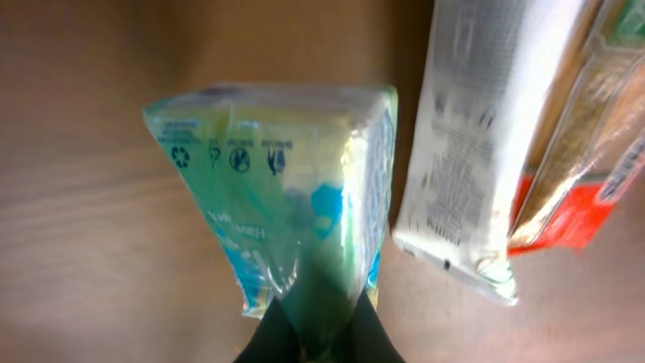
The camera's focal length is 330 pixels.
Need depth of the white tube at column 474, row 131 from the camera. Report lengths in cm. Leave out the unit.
12.5
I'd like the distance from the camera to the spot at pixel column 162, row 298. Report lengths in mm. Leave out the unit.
230
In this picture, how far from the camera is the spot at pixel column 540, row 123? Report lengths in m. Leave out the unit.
0.138
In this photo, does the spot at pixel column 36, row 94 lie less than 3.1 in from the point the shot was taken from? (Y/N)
N
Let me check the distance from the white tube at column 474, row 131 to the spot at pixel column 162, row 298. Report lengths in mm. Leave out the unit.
225
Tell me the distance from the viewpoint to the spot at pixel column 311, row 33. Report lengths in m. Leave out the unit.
0.144
